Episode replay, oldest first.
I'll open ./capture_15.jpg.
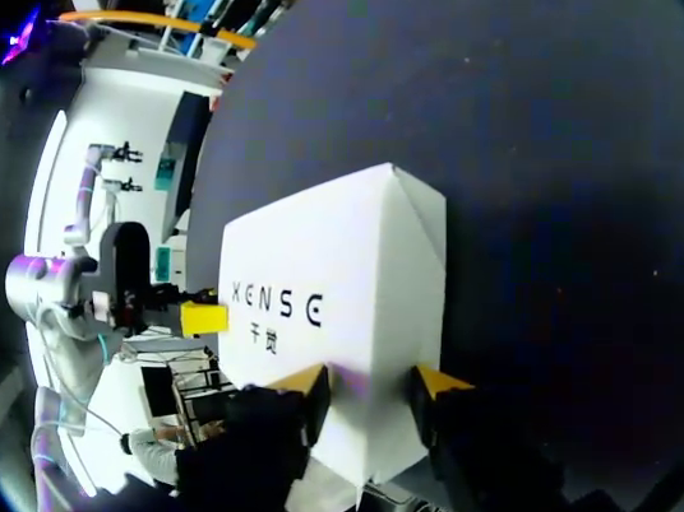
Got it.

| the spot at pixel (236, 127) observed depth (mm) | 424 |
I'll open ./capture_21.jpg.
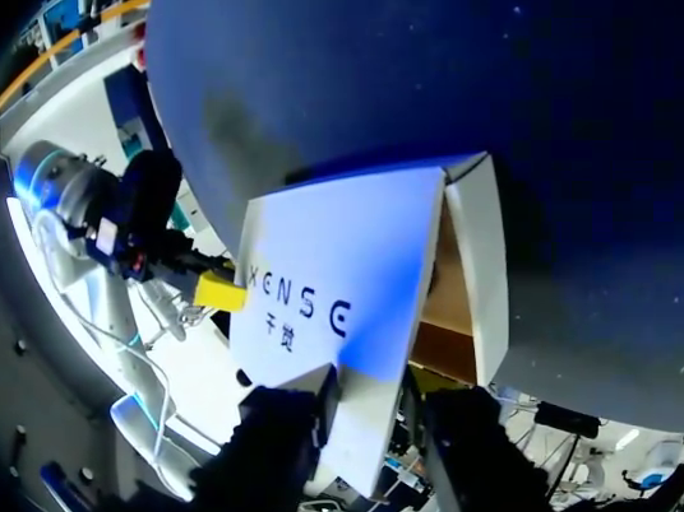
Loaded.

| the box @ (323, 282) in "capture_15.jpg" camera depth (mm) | 115 |
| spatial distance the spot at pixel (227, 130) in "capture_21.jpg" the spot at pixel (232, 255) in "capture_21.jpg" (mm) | 468 |
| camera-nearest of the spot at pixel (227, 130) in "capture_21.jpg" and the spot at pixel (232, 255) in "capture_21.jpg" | spot at pixel (227, 130) in "capture_21.jpg" |
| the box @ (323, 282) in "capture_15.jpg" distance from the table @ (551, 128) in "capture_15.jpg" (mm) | 127 |
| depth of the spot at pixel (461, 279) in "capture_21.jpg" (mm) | 158 |
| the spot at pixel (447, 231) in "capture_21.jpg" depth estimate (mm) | 144 |
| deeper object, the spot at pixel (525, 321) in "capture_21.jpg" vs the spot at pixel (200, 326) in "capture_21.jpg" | spot at pixel (200, 326) in "capture_21.jpg" |
